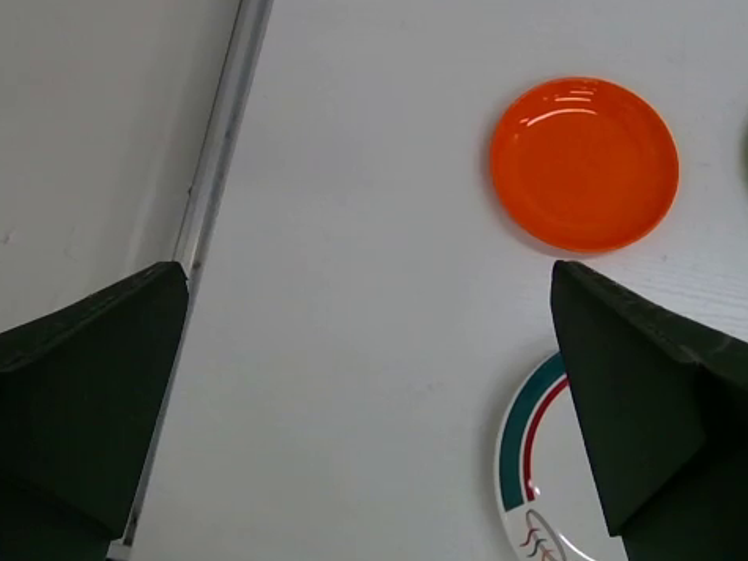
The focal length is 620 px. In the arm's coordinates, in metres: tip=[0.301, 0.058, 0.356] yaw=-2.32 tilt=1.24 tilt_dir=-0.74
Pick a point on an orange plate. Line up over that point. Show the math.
Orange plate: pixel (583, 155)
Where the gripper would land: (403, 379)
Gap right in the picture ≈ 0.154 m
Gap up in the picture ≈ 0.177 m
Picture right, in the arm's axes = (cos(yaw), sin(yaw)) = (cos(-2.32), sin(-2.32)) = (-0.681, -0.732)
Picture up, in the arm's axes = (-sin(yaw), cos(yaw)) = (0.732, -0.681)
Move = gap right * picture right + gap up * picture up = 0.154 * (-0.681, -0.732) + 0.177 * (0.732, -0.681) = (0.025, -0.233) m
New position = tip + move = (0.301, 0.058) + (0.025, -0.233) = (0.326, -0.175) m
Distance to move = sqrt(0.025^2 + (-0.233)^2) = 0.234 m
Already lined up (within 0.02 m)? 0.234 >= 0.02, so no
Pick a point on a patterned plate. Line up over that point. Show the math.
Patterned plate: pixel (551, 517)
Where the gripper would land: (403, 379)
Gap right in the picture ≈ 0.103 m
Gap up in the picture ≈ -0.096 m
Picture right, in the arm's axes = (cos(yaw), sin(yaw)) = (cos(-2.32), sin(-2.32)) = (-0.681, -0.732)
Picture up, in the arm's axes = (-sin(yaw), cos(yaw)) = (0.732, -0.681)
Move = gap right * picture right + gap up * picture up = 0.103 * (-0.681, -0.732) + (-0.096) * (0.732, -0.681) = (-0.140, -0.010) m
New position = tip + move = (0.301, 0.058) + (-0.140, -0.010) = (0.161, 0.048) m
Distance to move = sqrt((-0.140)^2 + (-0.010)^2) = 0.140 m
Already lined up (within 0.02 m)? 0.140 >= 0.02, so no
